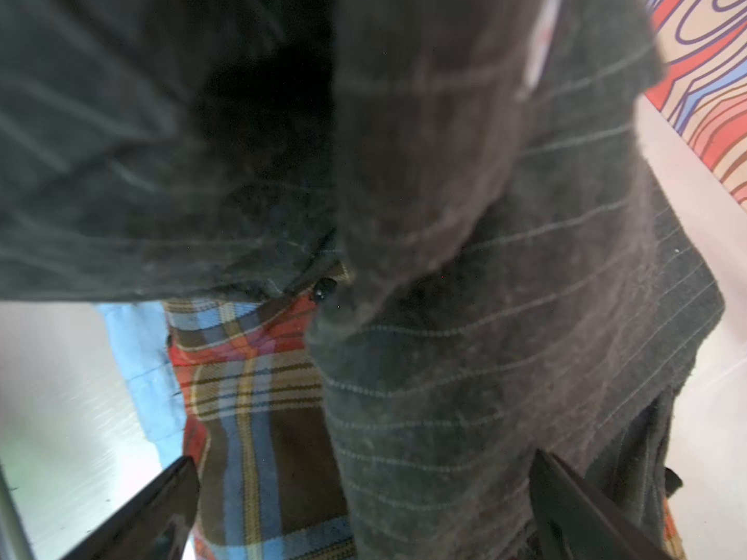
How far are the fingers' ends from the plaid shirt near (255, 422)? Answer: About 6.4 centimeters
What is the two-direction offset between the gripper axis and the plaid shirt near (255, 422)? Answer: 4.7 centimeters to the left; 2.2 centimeters down
